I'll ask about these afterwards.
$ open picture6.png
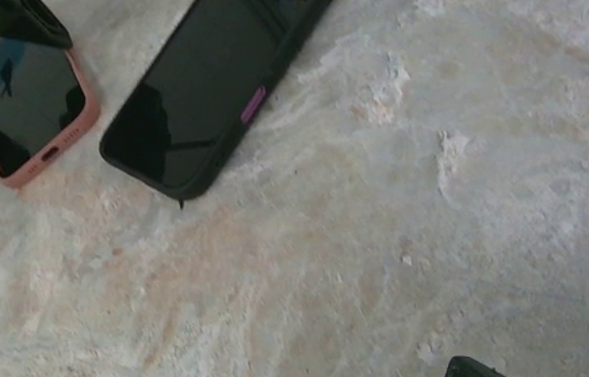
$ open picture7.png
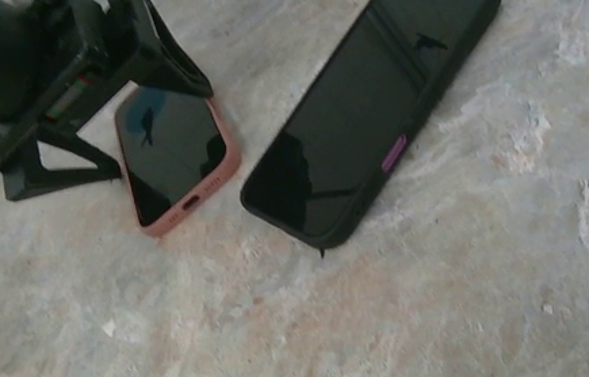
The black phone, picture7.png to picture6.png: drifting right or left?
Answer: Left
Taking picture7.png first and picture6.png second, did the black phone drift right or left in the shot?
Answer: Left
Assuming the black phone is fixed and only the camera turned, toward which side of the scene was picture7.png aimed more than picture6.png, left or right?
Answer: Left
